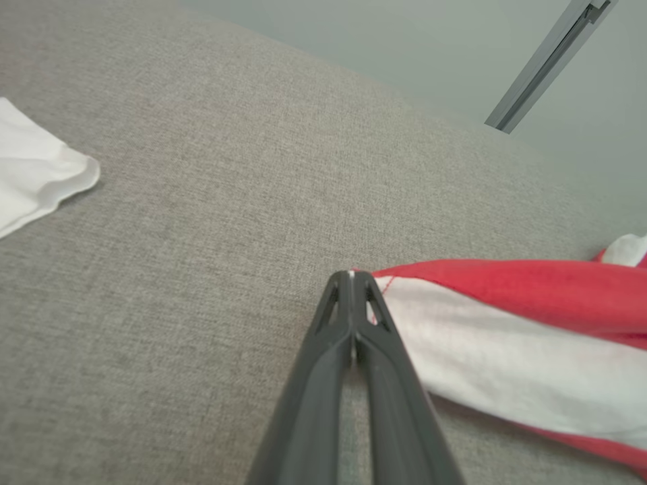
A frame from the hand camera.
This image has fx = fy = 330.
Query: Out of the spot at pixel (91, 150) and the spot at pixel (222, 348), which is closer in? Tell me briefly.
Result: The spot at pixel (222, 348), it seems.
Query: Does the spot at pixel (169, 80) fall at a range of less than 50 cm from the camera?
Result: Yes.
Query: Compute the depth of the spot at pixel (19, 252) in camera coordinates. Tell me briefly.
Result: About 11.5 cm.
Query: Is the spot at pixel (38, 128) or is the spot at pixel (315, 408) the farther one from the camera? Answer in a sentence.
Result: The farther one is the spot at pixel (38, 128).
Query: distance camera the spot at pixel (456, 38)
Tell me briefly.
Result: Roughly 51.7 cm from the viewpoint.
